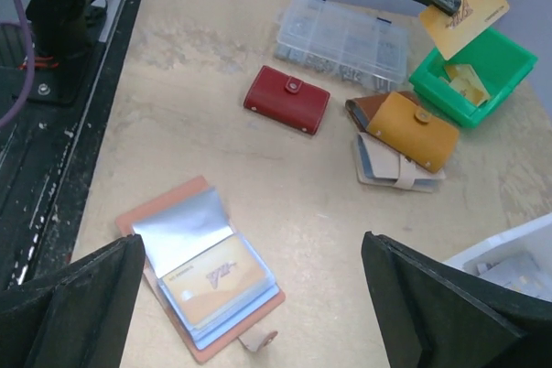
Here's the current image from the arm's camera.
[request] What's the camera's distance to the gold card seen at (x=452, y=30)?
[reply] 39 centimetres.
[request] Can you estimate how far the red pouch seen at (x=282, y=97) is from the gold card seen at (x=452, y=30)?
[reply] 22 centimetres.
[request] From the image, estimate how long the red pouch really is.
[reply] 10 centimetres.
